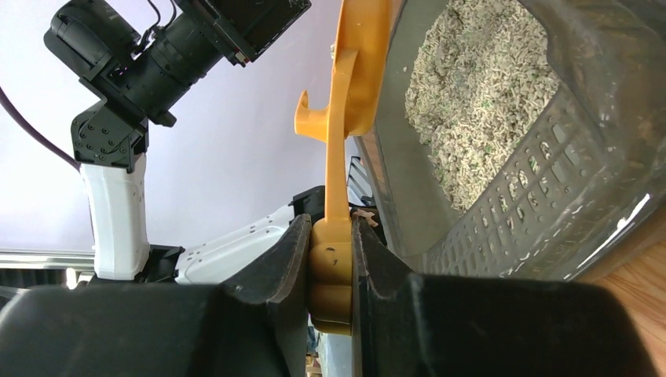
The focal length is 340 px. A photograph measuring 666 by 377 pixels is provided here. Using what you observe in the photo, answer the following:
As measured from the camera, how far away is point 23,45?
0.602 metres

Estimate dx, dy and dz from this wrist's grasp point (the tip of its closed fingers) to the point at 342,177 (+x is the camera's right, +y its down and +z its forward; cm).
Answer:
(0.6, -2.1, 0.3)

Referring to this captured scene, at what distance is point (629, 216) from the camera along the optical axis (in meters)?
0.130

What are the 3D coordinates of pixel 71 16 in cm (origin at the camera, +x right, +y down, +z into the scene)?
(-23.7, -15.6, 30.6)

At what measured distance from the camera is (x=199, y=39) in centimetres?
33.1

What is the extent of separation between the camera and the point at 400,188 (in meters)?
0.384

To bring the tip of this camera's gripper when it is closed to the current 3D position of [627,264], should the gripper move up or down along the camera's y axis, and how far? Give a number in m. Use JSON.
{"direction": "down", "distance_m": 0.027}

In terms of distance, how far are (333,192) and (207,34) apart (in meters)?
0.264

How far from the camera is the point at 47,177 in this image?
2.258ft

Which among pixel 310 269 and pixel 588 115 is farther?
pixel 588 115

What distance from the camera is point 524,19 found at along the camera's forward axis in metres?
0.275

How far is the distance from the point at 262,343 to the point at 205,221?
785mm

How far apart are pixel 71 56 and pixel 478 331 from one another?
41.7 centimetres

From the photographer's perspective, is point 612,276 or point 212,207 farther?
point 212,207

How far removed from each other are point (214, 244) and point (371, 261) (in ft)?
1.488

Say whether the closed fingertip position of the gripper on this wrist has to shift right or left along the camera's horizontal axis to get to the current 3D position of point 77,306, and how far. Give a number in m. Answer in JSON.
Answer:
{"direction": "left", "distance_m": 0.025}

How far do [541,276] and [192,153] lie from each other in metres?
0.700

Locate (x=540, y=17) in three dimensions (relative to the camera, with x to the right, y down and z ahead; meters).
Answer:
(0.103, -0.082, 0.162)

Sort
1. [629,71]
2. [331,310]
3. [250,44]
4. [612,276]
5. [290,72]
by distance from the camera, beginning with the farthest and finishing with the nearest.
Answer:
[290,72] → [250,44] → [612,276] → [629,71] → [331,310]

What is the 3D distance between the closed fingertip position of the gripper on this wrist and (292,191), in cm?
66.0

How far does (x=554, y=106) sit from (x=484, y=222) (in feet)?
0.260

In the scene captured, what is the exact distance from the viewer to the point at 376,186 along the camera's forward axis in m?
0.378

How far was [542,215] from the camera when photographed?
165 mm

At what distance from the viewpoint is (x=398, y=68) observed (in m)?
0.445

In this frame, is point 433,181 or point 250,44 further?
point 433,181

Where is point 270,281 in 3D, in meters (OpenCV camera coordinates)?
(-0.014, 0.023, 0.080)

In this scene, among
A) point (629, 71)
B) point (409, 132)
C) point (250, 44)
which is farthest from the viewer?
point (409, 132)
